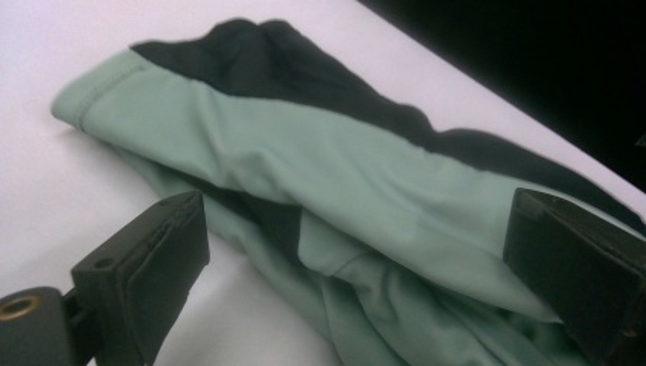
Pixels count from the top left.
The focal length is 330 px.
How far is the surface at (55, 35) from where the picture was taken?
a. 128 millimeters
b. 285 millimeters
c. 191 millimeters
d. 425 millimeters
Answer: c.
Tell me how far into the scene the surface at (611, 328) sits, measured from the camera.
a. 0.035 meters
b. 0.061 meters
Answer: b.
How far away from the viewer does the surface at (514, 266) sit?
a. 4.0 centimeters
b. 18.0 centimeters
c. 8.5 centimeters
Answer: c.
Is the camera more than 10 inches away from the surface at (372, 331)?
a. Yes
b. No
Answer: b.
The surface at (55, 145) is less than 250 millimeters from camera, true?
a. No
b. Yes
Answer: b.
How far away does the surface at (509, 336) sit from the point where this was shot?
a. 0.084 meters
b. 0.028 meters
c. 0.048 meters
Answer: a.
